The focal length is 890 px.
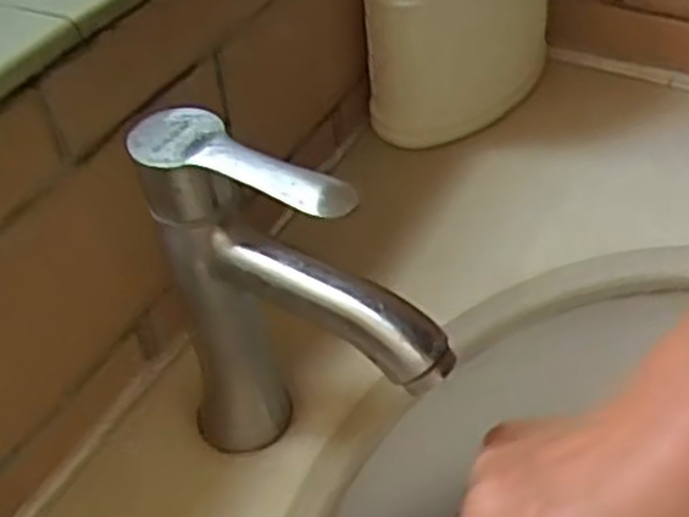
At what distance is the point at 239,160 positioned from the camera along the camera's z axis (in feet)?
1.035

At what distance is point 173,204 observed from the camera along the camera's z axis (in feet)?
1.087

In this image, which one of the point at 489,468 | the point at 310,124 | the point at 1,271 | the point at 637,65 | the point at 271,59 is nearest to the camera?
the point at 489,468

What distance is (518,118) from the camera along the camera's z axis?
59.9 cm

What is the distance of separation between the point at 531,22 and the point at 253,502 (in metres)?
0.352

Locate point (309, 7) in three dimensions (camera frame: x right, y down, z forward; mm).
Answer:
(-19, -138, 488)

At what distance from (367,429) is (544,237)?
0.167 meters

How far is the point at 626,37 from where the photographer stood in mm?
610

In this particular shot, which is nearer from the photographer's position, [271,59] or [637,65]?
[271,59]

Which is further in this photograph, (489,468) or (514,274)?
(514,274)

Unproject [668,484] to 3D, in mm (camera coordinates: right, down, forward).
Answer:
(112, 78, 300)

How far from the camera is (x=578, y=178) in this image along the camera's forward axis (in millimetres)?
567

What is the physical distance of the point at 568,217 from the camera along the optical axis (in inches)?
21.15

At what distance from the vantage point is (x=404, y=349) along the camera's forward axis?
1.062ft

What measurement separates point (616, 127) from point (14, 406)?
421mm

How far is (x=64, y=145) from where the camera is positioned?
365mm

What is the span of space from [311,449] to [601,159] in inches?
11.42

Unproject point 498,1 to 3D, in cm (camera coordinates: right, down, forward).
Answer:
(9.4, -15.6, 53.6)

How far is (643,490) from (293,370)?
0.205 m

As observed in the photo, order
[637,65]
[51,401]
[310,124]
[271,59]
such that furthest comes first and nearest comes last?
[637,65]
[310,124]
[271,59]
[51,401]

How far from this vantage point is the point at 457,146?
584 mm

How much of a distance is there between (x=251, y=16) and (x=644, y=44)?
302 millimetres
